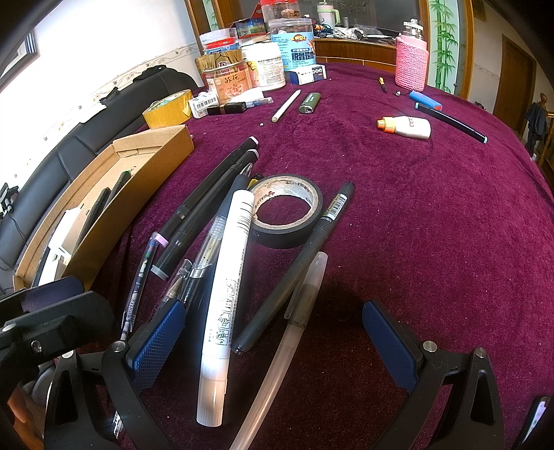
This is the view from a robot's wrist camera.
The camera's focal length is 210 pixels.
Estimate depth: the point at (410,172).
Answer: 17.0 cm.
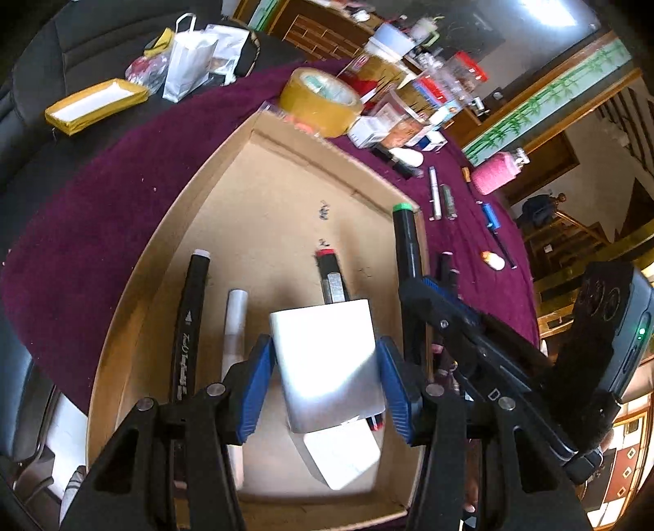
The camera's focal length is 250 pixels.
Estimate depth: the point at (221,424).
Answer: 6.1 cm.
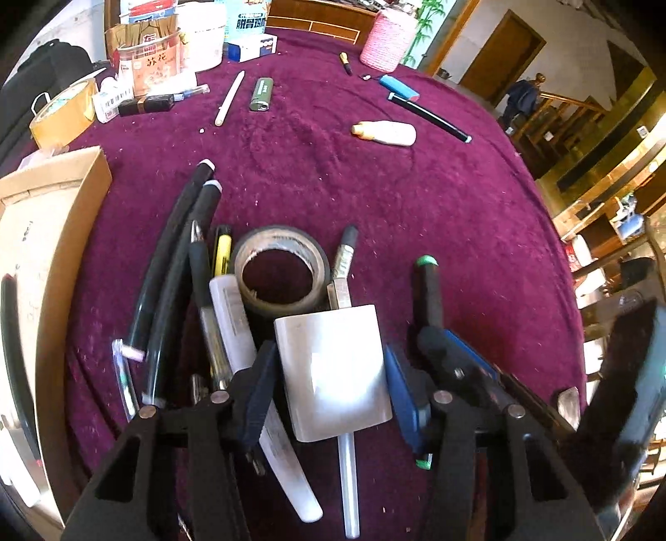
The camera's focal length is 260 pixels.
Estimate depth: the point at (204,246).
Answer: 12.8 cm.
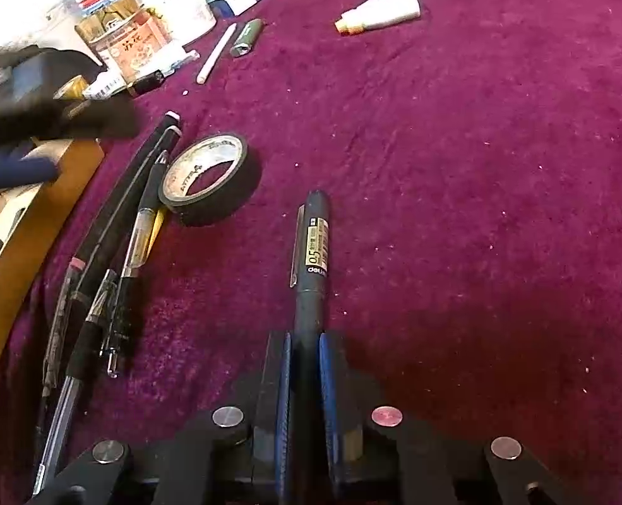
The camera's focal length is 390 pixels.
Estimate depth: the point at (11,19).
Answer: 108.8 cm.
